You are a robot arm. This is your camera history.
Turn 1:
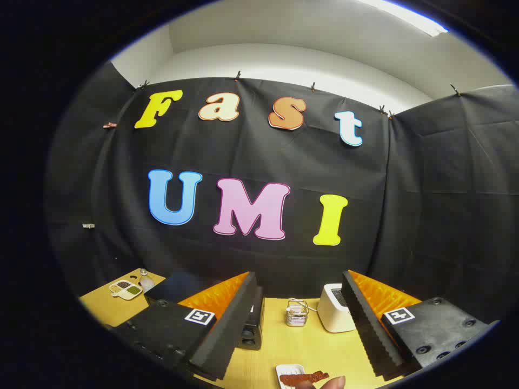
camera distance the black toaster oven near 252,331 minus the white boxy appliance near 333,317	-9.9 cm
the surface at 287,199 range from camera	84.1 cm
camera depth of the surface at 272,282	81.0 cm
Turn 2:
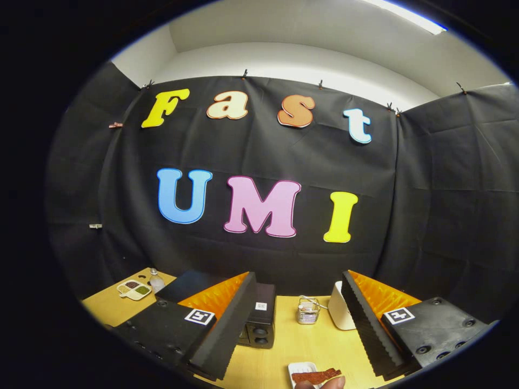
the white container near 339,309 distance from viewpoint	43.5 cm
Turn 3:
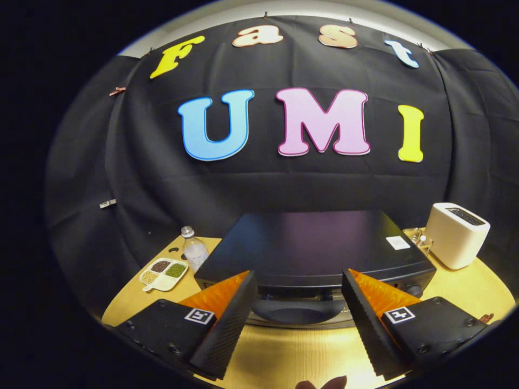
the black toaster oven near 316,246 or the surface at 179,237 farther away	The surface at 179,237
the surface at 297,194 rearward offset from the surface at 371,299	59.2 cm
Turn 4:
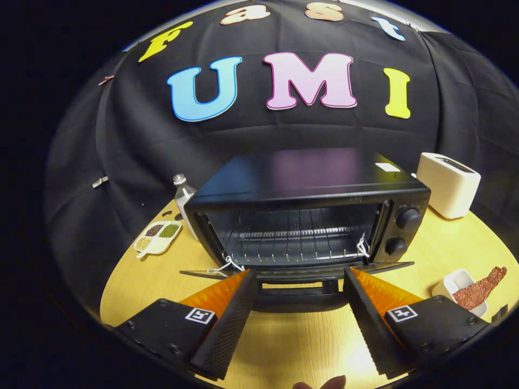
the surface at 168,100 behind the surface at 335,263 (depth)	30.7 cm
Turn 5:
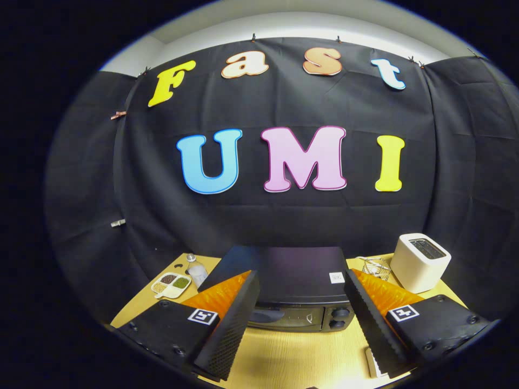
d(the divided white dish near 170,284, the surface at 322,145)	91.1 cm
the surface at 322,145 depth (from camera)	71.8 cm
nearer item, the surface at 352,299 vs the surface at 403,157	The surface at 352,299
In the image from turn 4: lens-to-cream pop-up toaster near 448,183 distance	26.1 cm
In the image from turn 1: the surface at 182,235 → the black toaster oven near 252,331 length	67.0 cm
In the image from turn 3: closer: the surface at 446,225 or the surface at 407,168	The surface at 446,225
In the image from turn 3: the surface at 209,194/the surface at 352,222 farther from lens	The surface at 209,194
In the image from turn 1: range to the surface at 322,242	83.0 cm
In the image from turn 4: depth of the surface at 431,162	32.8 cm
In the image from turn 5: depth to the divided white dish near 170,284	53.3 cm
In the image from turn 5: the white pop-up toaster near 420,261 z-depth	29.5 cm
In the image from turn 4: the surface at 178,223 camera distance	51.8 cm
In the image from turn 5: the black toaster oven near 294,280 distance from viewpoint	30.2 cm
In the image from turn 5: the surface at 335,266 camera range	32.3 cm
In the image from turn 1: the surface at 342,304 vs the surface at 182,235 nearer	The surface at 342,304
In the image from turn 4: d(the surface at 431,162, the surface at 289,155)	43.7 cm
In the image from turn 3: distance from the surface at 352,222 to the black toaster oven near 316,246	10.1 cm
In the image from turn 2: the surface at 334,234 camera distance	81.9 cm
